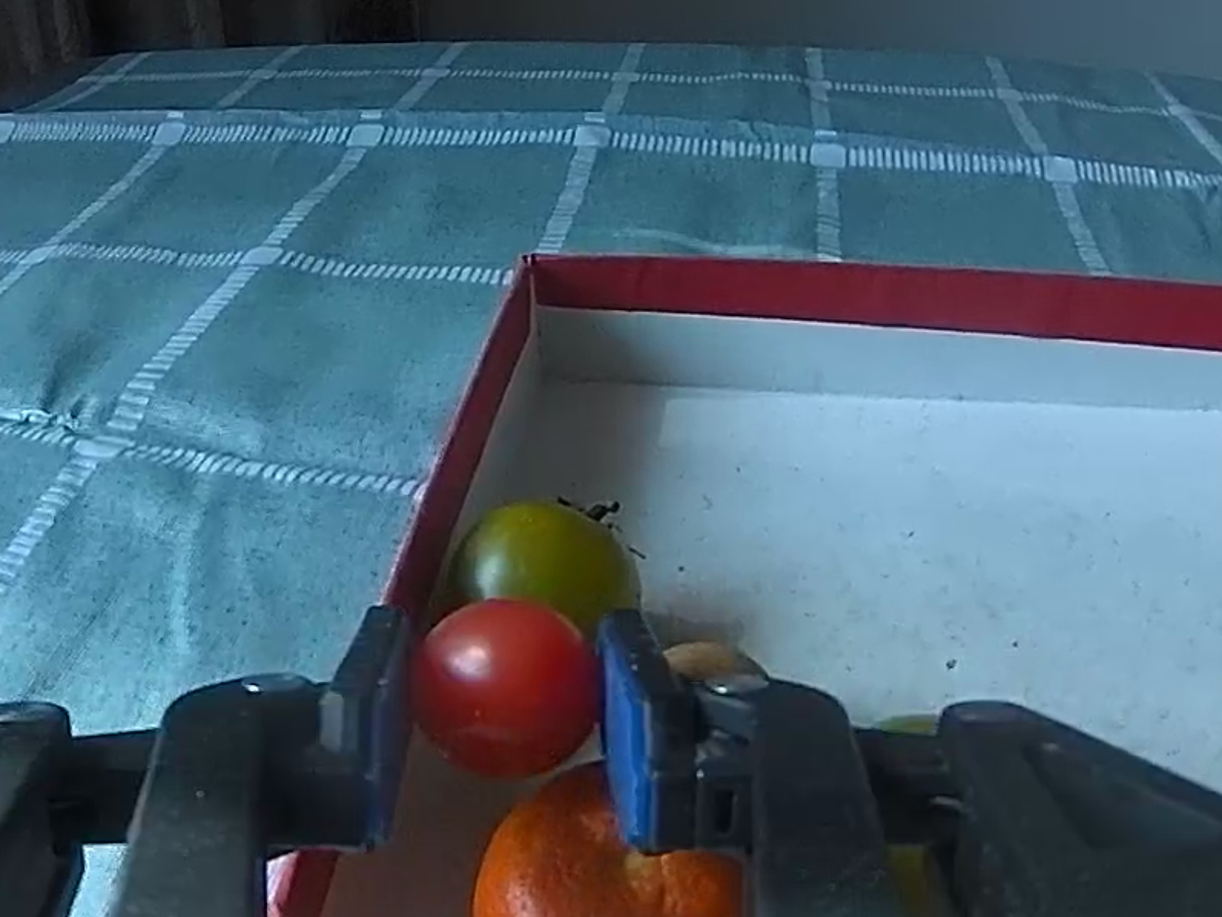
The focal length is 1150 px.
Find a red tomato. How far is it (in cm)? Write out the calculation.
Position in the image: (508, 672)
Edges: (507, 599), (507, 777)
Size in pixels = 777 - 599 = 178 px
Physical size ~ 2.2 cm
Distance from the camera = focal length * physical size / size in pixels = 1150 * 2.2 / 178 = 14.2 cm
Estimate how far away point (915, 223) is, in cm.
36.7
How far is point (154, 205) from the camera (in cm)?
41.4
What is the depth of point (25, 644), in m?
0.219
